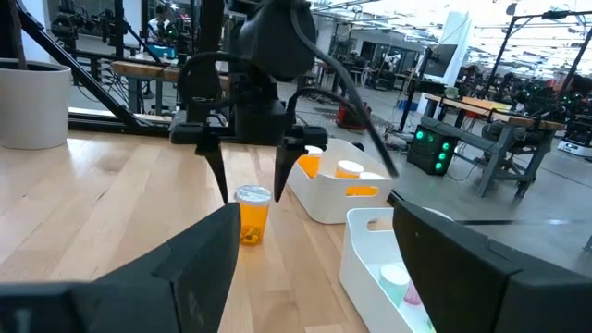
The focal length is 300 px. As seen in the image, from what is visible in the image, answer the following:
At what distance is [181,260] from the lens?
67 millimetres

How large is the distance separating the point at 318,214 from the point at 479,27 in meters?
4.534

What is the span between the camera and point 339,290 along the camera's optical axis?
335 mm

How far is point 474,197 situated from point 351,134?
1.611m

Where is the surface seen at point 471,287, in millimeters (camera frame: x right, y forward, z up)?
(40, 67, -27)

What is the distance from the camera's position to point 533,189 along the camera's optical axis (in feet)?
11.021

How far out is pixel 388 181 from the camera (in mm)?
465

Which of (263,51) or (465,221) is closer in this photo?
(263,51)

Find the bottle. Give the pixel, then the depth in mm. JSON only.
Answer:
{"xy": [252, 215], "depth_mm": 369}

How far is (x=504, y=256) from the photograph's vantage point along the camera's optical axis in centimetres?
6.5

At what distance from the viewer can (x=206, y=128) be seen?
0.335 metres

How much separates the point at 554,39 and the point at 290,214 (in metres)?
4.372

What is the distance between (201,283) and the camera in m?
0.073

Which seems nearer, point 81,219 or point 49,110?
point 81,219

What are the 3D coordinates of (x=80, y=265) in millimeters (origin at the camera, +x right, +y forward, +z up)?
(-218, 299, -99)

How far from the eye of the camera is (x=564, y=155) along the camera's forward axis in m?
4.268

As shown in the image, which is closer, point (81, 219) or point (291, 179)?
point (81, 219)

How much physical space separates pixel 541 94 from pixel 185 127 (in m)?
3.642
